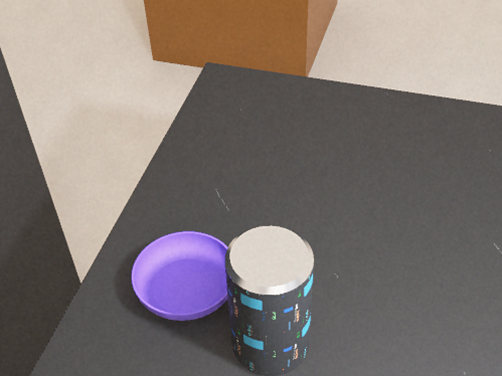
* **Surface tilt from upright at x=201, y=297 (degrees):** 90
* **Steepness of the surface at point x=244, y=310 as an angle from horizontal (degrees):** 90
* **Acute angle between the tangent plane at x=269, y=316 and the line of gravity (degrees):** 0
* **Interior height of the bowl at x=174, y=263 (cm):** 2.1
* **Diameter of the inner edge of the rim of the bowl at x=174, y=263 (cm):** 9.1
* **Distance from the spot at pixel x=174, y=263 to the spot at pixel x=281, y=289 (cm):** 18.9
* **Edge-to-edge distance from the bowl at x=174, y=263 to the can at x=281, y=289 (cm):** 1.6
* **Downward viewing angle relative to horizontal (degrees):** 45
